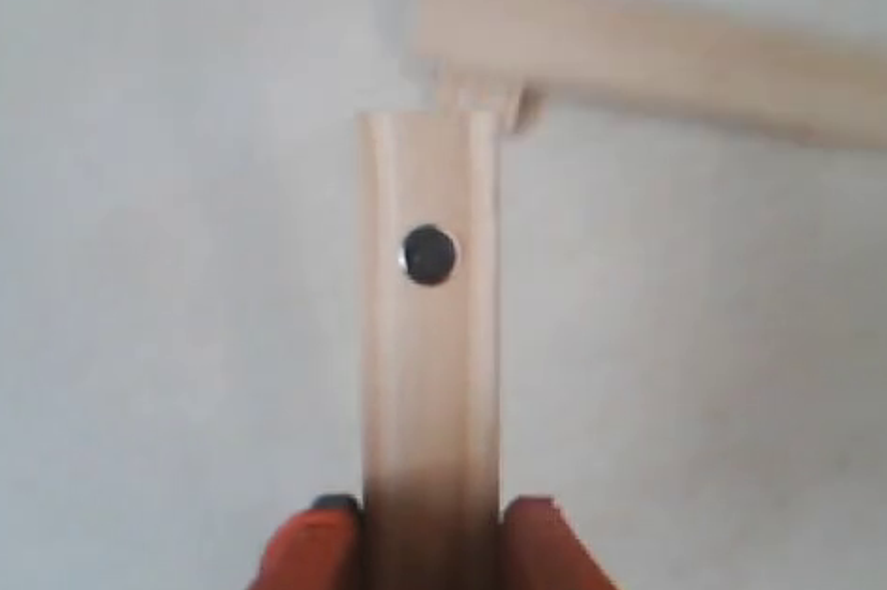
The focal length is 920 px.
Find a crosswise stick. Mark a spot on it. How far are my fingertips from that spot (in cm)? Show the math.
Where the fingertips would meet: at (438, 564), depth ~ 12.0 cm
Crosswise stick: at (668, 76), depth ~ 18.6 cm
Forward = object depth - fingertip depth = 18.6 - 12.0 = 6.6 cm
Right of the fingertips ~ 4.7 cm
Down from the fingertips ~ -8.0 cm
Straight-line distance = sqrt(forward**2 + right**2 + down**2) = sqrt(6.6**2 + 4.7**2 + (-8.0)**2) = 11.4 cm
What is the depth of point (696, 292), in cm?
19.3
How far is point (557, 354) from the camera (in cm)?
19.1
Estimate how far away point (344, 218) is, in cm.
18.7
